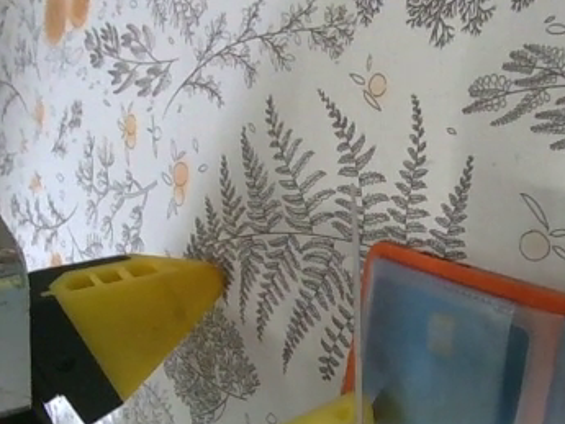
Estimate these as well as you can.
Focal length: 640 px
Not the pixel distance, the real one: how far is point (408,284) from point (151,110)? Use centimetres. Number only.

18

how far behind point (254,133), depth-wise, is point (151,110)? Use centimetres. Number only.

7

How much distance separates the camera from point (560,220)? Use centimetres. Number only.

15

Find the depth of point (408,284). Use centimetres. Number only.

18

